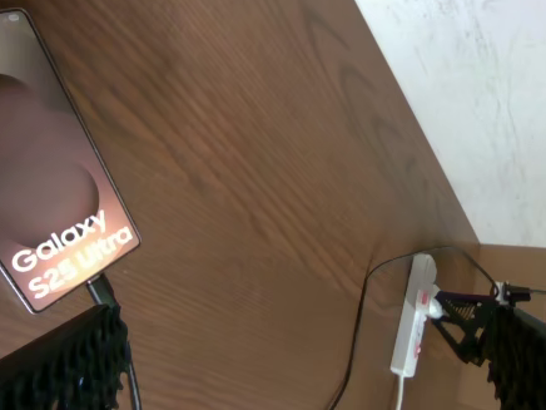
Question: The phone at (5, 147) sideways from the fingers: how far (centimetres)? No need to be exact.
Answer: Left 17 cm

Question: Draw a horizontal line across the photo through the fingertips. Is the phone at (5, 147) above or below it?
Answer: Above

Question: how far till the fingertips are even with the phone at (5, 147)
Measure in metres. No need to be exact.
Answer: 0.14 m

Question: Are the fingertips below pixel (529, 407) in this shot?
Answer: No

